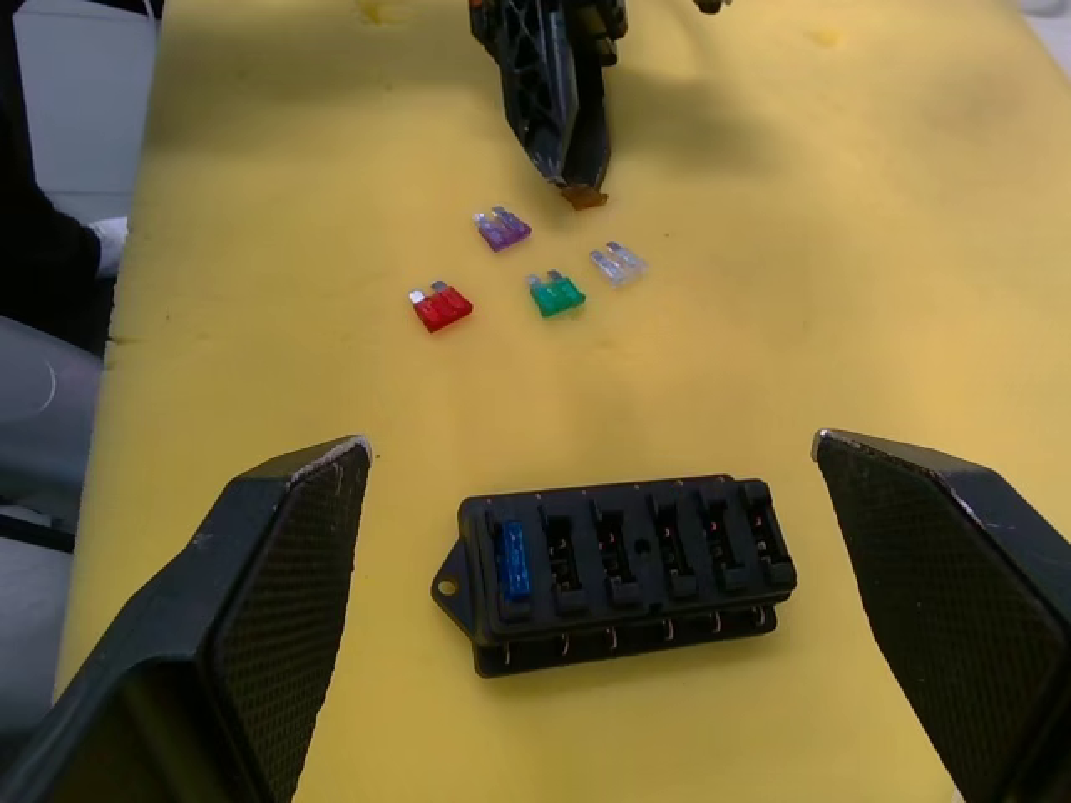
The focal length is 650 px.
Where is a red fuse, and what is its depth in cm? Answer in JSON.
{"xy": [442, 306], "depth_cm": 23.5}
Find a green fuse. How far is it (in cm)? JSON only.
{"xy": [556, 295], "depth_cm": 24.8}
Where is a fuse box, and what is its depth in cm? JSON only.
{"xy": [625, 567], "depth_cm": 18.0}
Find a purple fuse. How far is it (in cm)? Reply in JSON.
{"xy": [502, 228], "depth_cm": 26.2}
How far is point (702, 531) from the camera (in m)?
0.189
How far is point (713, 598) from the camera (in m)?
0.181
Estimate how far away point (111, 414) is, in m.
0.196
